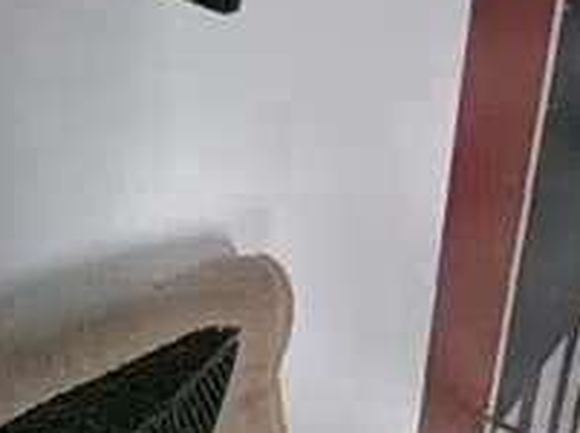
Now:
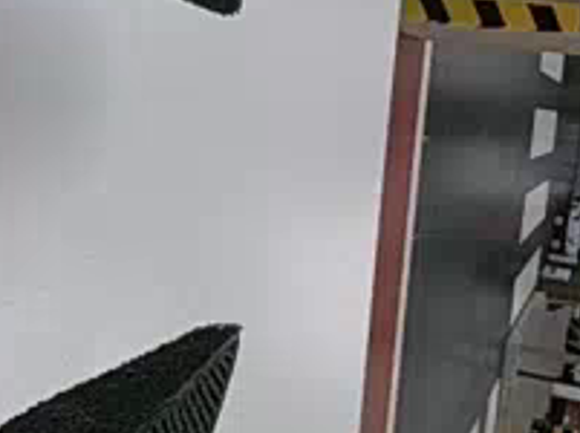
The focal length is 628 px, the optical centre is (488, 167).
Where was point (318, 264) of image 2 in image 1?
[395, 91]
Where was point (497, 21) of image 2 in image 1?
out of view
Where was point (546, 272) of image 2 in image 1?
out of view
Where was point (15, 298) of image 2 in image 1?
[107, 71]
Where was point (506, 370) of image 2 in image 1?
out of view
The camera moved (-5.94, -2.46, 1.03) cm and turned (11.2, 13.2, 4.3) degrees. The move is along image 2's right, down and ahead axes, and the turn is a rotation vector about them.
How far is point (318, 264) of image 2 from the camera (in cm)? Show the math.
Same point in image 1: (395, 91)
Lens distortion: small
With the camera's turn undone = (395, 91) rotated by (-11.2, -13.2, -4.3) degrees = (238, 227)
Shift in x = 238 − 318 = -80 px
Pixels from centre = 238 − 488 = -250 px
Depth = (focal length × move right − pixels from centre × move ahead) ÷ shift = (628 × (-5.94) − (-250) × 1.03) ÷ (-80) = (-3730.32 − (-257.5)) ÷ (-80) = -3472.82 ÷ (-80) = 43.4 cm
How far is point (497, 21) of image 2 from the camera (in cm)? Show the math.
Same point in image 1: out of view, so can't triangulate
Depth ≈ 208.8 cm
